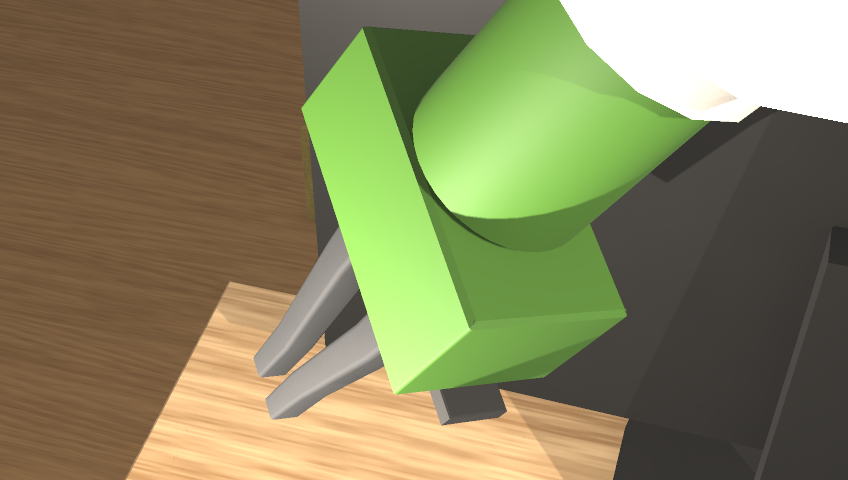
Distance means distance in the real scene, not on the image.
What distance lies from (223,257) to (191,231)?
8.4 cm

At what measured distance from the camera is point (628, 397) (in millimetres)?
762

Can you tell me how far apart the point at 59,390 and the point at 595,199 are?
66.05 inches

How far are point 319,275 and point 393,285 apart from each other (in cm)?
8.1

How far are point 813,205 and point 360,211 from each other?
1.018 feet

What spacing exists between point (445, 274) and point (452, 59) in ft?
0.25

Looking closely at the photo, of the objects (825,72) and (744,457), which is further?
(744,457)

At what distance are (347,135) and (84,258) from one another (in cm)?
178.2

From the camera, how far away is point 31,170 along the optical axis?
2.25 m

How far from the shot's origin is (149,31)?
254.3cm

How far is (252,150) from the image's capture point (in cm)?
229.2

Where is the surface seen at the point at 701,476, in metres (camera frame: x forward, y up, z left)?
(0.853, -0.154, -0.181)

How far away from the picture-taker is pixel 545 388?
779 millimetres

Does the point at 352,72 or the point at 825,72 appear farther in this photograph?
the point at 352,72

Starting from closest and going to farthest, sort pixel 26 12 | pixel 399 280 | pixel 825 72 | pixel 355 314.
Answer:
pixel 825 72
pixel 399 280
pixel 355 314
pixel 26 12

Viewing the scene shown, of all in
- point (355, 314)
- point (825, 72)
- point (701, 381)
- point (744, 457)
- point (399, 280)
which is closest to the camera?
point (825, 72)

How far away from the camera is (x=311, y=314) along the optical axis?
46.6 cm

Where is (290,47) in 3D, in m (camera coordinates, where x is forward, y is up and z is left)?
(2.507, 0.369, 0.256)

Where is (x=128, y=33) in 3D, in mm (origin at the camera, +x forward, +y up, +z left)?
(2538, 401, 573)

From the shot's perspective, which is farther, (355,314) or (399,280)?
(355,314)

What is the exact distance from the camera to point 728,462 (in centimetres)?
86.1

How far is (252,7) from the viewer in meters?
2.60

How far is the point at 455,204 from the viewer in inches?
14.27
